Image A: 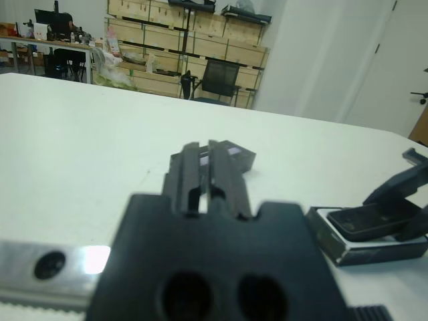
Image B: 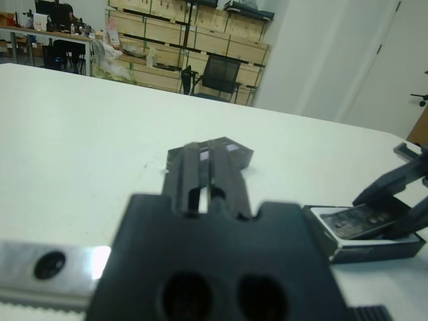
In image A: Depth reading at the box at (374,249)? Estimated at 0.15 m.
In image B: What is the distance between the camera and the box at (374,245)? I'd estimate 0.16 m.
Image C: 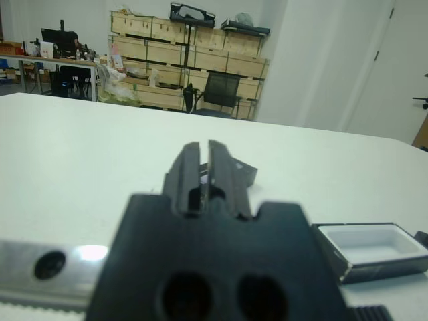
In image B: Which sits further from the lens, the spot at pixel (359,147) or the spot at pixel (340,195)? The spot at pixel (359,147) sits farther back.
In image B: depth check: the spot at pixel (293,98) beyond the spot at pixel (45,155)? yes
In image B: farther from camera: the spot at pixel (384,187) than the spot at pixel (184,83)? no
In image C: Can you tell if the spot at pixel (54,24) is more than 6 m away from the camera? no
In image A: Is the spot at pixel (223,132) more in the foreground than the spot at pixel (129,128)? no
